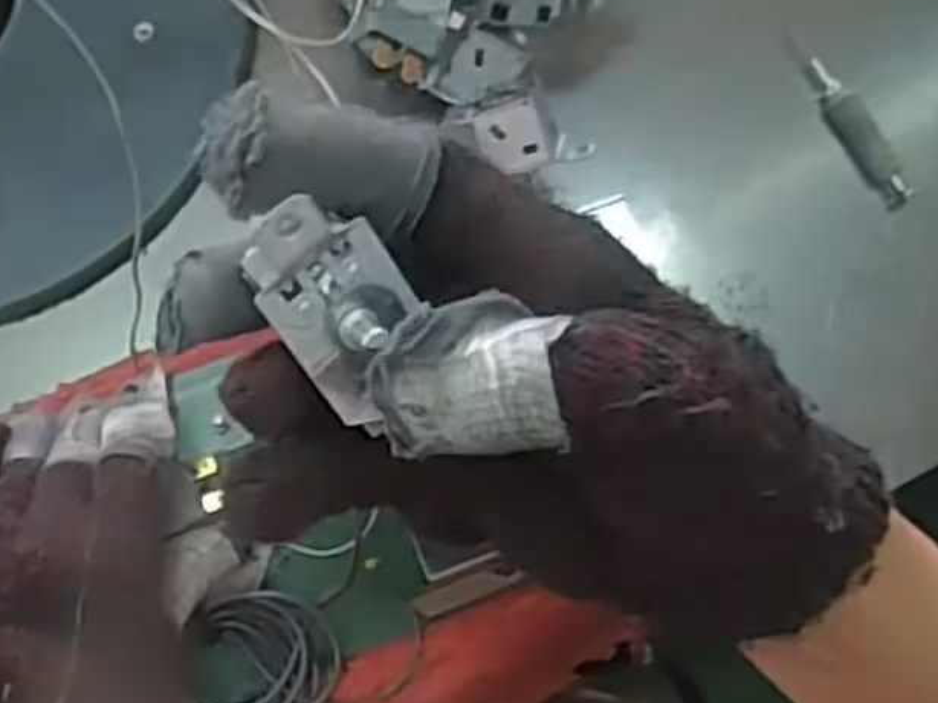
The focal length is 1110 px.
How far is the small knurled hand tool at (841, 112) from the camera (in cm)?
52.7
